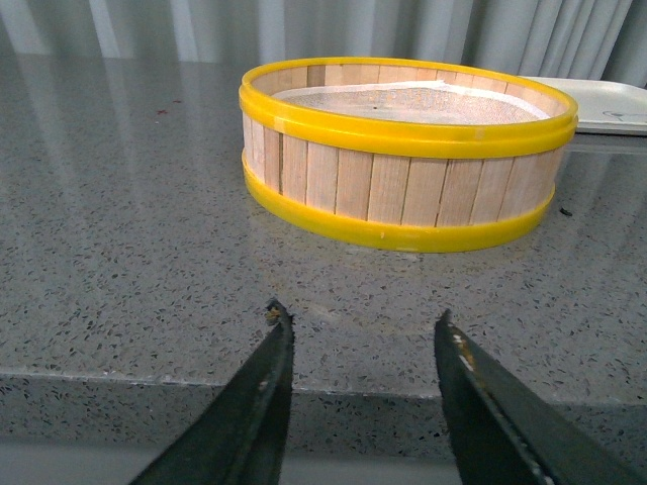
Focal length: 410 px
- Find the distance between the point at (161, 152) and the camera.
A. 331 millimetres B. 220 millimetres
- A
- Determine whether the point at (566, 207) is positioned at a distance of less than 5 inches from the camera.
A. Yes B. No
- B
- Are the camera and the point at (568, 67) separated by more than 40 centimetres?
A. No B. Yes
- B
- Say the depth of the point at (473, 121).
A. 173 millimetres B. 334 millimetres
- B
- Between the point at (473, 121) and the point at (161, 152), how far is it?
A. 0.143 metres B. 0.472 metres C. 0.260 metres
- C
